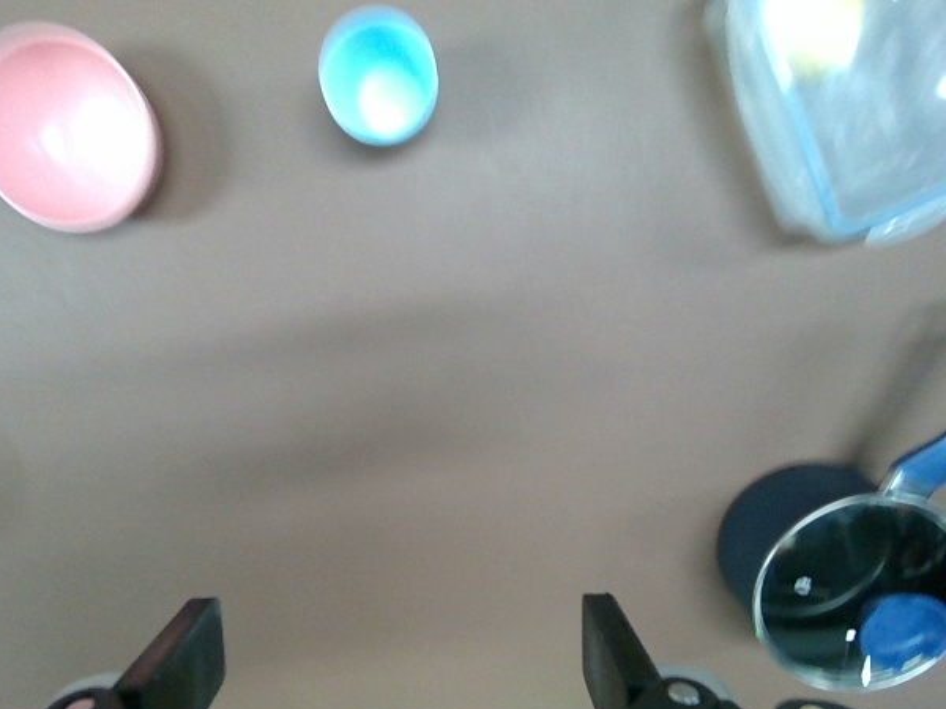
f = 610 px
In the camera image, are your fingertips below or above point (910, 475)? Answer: In the camera image, the fingertips are below point (910, 475).
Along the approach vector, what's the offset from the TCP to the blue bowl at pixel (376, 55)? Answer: 0.317 m in the pointing direction.
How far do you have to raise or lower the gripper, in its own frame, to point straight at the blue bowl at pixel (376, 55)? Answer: Shift 0.265 m up.
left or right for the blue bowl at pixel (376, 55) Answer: Left!
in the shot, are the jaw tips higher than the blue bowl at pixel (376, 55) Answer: No.
